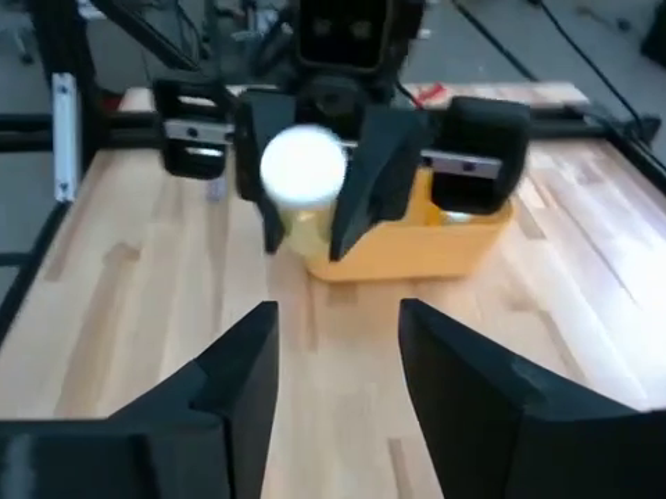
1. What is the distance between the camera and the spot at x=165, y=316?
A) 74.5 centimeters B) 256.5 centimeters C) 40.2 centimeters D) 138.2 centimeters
C
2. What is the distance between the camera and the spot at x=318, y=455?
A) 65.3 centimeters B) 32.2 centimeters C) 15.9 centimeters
B
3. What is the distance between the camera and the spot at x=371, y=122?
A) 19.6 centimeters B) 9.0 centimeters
A
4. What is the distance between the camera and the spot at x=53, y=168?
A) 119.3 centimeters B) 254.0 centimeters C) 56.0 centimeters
C
